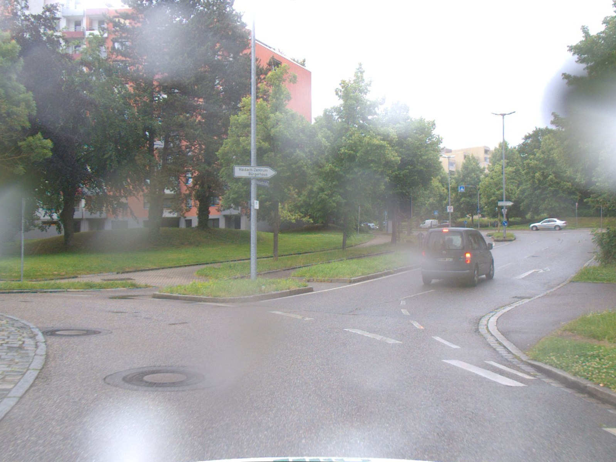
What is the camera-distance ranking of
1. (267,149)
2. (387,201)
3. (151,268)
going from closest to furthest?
(151,268) → (267,149) → (387,201)

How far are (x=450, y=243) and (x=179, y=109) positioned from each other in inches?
1058

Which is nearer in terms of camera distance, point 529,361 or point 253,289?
point 529,361

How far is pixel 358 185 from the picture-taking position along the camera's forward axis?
41.7 metres

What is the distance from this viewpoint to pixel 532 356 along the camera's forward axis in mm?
8345

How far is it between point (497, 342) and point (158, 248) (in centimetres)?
3530

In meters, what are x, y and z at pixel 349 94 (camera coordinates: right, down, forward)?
(2.65, -8.24, 39.54)

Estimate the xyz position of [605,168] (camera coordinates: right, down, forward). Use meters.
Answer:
(10.10, -2.03, 21.41)

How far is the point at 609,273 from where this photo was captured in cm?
2223

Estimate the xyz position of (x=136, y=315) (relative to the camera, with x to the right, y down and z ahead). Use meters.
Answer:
(-3.32, 1.56, 11.98)

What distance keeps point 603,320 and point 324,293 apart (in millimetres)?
8898

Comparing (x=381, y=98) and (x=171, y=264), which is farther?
(x=381, y=98)

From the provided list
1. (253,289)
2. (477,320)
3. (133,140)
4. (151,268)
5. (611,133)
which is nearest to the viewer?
(477,320)

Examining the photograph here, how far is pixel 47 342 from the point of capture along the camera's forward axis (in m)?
8.35

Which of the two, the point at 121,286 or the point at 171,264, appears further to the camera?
the point at 171,264

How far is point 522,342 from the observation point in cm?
969

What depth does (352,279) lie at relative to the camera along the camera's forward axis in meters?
21.5

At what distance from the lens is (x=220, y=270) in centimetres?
2832

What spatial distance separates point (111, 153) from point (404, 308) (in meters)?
28.9

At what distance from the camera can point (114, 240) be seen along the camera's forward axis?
44.3m

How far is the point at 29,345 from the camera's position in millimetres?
7905

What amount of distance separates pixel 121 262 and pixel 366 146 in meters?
15.8

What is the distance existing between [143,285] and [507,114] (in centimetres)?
3931
